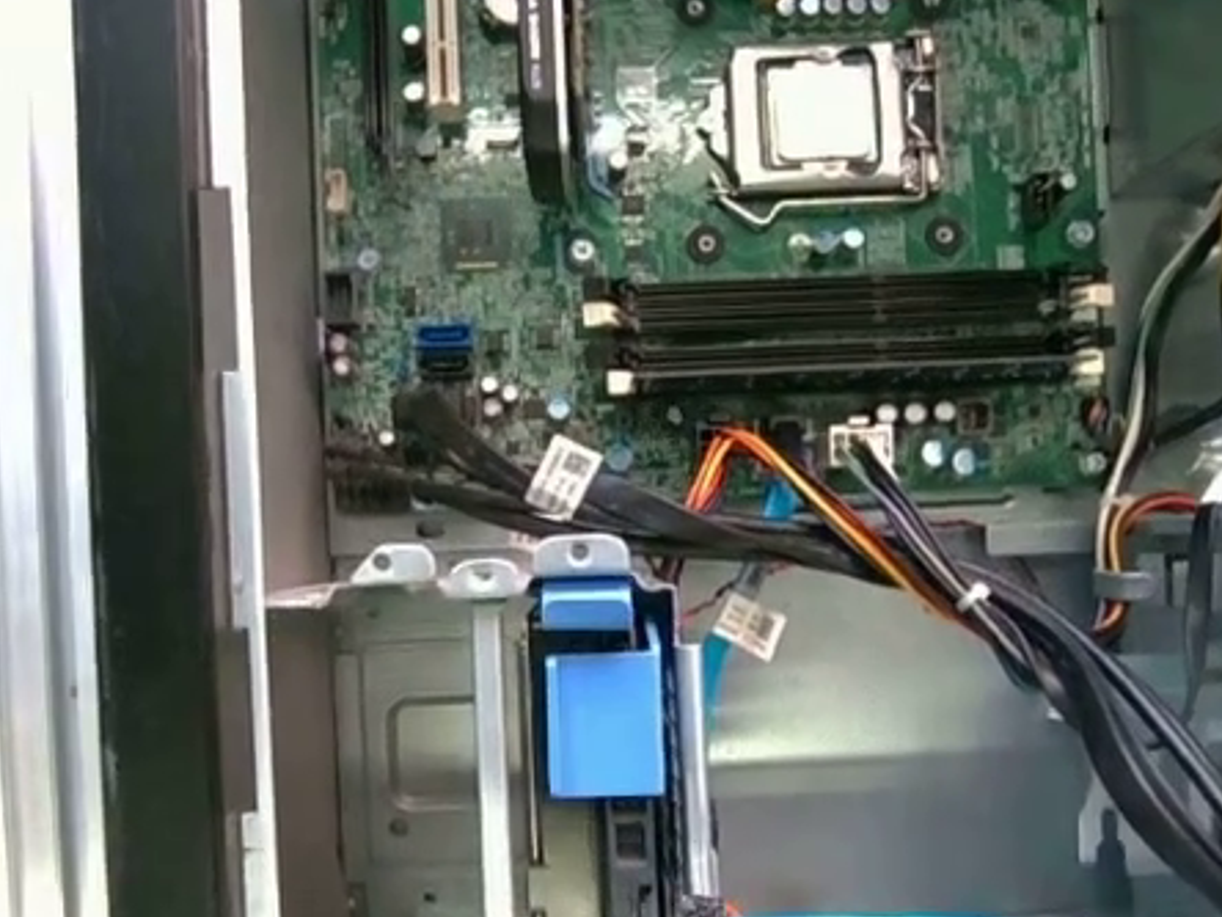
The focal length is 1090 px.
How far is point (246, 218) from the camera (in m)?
0.191
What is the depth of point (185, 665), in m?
0.182
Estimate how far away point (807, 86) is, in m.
0.340
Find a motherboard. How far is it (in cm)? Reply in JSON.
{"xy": [694, 152], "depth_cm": 34.3}
